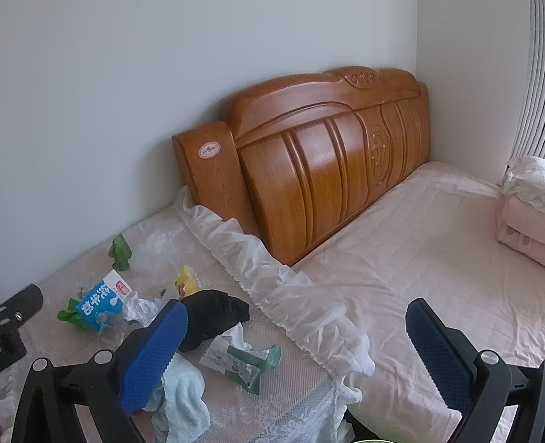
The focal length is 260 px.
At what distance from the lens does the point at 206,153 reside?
24.27 inches

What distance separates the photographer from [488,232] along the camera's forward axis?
88.9cm

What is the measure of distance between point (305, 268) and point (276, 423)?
0.632 metres

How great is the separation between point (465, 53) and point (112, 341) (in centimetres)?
192.4

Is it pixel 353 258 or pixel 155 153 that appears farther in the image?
pixel 353 258

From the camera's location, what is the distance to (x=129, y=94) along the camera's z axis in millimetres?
519

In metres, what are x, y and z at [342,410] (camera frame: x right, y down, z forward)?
(0.129, 0.368, 0.404)

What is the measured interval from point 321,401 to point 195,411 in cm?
17.1

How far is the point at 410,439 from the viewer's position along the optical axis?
0.410 m

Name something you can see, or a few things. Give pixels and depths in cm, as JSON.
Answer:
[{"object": "wooden headboard", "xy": [322, 151], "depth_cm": 82.4}, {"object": "pink bed", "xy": [459, 271], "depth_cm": 76.7}, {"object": "green tissue pack", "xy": [240, 362], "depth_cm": 29.8}]

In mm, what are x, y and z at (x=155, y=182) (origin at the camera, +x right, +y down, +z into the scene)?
(-316, -105, 661)

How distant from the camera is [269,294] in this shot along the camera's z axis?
0.420 meters

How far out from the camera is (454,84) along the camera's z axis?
1.142 meters

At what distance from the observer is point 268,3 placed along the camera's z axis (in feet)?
1.993

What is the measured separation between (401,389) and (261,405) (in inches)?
17.32

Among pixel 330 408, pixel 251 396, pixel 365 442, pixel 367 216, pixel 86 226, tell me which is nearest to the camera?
pixel 251 396

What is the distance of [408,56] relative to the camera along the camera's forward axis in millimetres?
1179

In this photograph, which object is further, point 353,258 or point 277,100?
point 353,258
